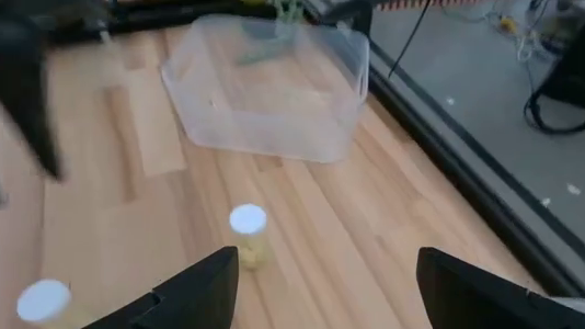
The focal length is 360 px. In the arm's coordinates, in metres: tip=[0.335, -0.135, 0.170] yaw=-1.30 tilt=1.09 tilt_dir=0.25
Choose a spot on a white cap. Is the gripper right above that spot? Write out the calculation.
White cap: at (249, 217)
Going straight down, the gripper lands: below the image
Error right in the image ~ -0.043 m
Error up in the image ~ 0.103 m
Image right, in the arm's axes = (cos(yaw), sin(yaw)) = (cos(-1.30), sin(-1.30)) = (0.267, -0.964)
Image up, in the arm's axes = (-sin(yaw), cos(yaw)) = (0.964, 0.267)
Move = error right * image right + error up * image up = -0.043 * (0.267, -0.964) + 0.103 * (0.964, 0.267) = (0.088, 0.069) m
Target = tip + move = (0.335, -0.135) + (0.088, 0.069) = (0.423, -0.066) m
Length of the move = sqrt(0.088**2 + 0.069**2) = 0.112 m
Lined up (within 0.02 m)? 0.112 >= 0.02, so no
